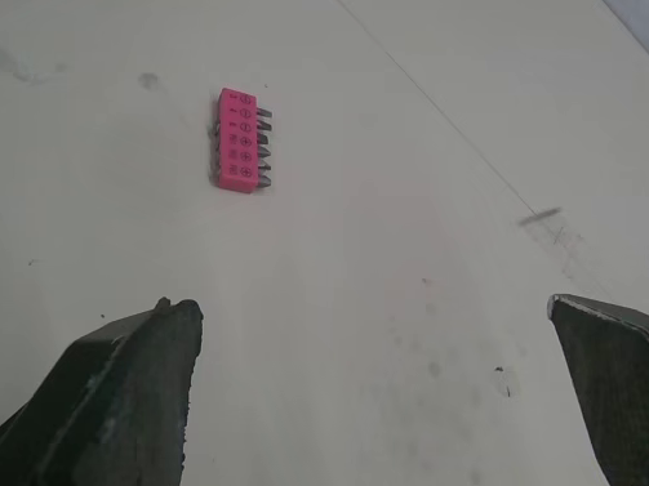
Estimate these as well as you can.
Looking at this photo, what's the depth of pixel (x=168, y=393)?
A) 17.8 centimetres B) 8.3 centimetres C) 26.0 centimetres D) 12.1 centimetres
B)
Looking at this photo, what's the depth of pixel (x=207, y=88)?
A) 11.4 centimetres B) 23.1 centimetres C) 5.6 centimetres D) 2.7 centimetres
B)
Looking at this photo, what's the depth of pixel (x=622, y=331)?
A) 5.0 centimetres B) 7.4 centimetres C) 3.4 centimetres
B)
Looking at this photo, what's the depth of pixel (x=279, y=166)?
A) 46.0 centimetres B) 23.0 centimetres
B)
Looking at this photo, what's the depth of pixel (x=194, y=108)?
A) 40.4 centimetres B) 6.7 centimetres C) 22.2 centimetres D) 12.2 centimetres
C)
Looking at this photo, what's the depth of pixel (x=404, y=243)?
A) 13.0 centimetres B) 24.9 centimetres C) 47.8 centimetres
B)
